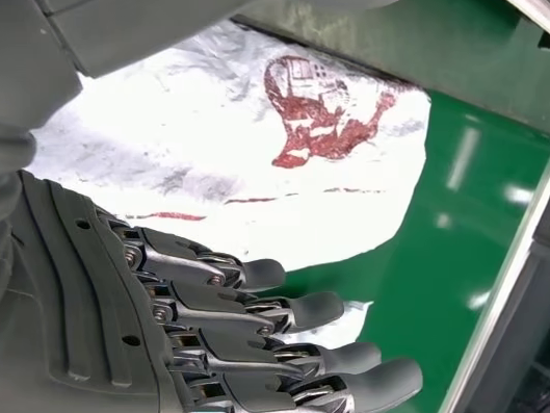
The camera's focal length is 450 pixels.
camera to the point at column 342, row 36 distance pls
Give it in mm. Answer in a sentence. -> In camera coordinates, the point at column 342, row 36 has a depth of 266 millimeters.
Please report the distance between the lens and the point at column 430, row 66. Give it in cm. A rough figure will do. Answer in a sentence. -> The distance from the camera to the point at column 430, row 66 is 32 centimeters.
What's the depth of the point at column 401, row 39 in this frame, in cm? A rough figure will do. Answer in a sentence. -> Along the camera's viewing axis, the point at column 401, row 39 is 30 centimeters out.
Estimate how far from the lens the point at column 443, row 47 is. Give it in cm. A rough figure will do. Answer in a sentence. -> Measured from the camera, the point at column 443, row 47 is 32 centimeters away.
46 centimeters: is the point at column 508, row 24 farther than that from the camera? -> no
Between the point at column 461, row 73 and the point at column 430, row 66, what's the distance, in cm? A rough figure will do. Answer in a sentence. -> distance from the point at column 461, row 73 to the point at column 430, row 66 is roughly 4 centimeters
